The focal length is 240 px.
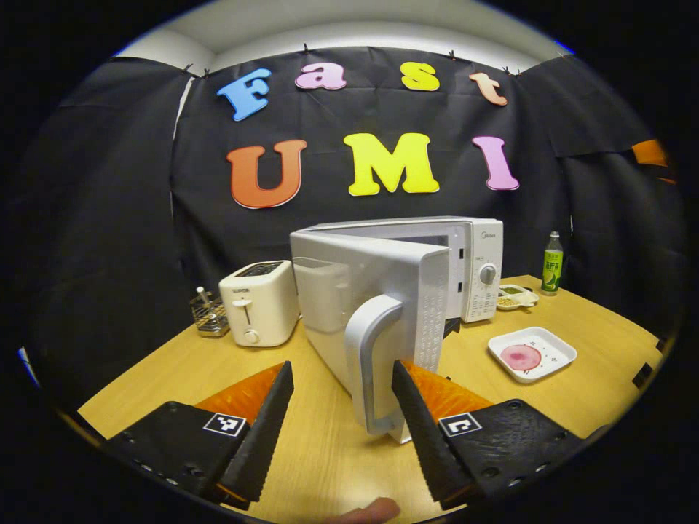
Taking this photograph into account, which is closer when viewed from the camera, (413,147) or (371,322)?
(371,322)

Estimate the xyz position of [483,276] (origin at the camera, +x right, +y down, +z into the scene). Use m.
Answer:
(0.261, 0.032, 0.401)

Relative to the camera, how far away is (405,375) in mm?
112

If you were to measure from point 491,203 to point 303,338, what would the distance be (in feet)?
2.811

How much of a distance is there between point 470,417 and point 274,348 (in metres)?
0.427

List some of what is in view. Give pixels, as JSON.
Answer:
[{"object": "tabletop", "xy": [324, 451]}]

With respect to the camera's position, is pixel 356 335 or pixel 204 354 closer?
pixel 356 335

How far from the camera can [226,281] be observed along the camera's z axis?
1.344ft

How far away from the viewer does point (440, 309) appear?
5.31 inches

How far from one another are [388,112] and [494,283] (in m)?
0.823

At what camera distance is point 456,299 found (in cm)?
44.4

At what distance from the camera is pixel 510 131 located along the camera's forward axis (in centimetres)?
70.9

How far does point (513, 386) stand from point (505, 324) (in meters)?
0.223

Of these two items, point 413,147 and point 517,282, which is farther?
point 413,147

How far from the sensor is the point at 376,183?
0.790 m

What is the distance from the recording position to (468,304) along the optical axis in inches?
16.77

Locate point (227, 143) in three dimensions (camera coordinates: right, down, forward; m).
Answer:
(-0.484, -0.540, 0.719)

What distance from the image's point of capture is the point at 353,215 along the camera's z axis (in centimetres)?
80.6
